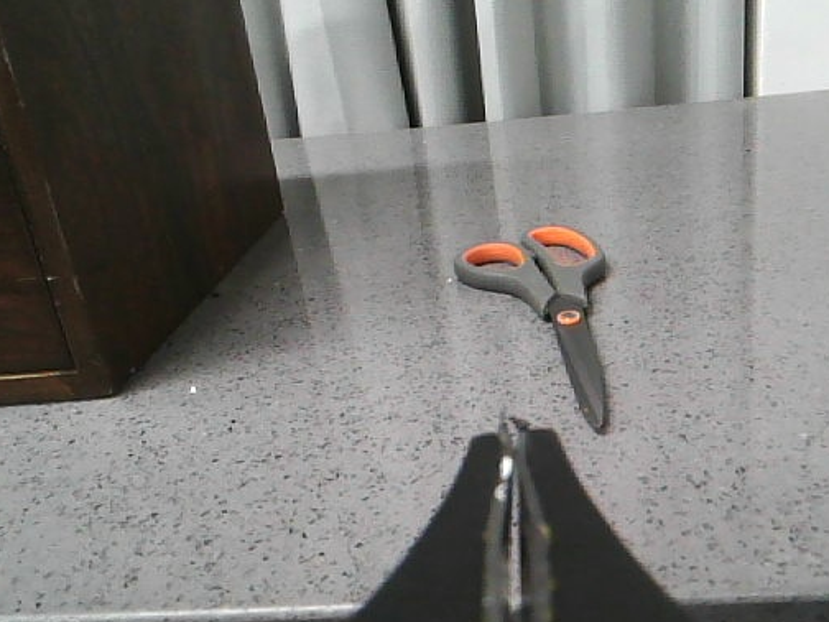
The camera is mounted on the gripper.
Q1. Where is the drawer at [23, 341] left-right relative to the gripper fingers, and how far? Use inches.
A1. It's 8.0in left.

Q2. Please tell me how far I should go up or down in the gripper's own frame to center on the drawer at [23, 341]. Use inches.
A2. Move 3.0in down.

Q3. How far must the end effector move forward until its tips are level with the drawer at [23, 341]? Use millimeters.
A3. It's 213mm.

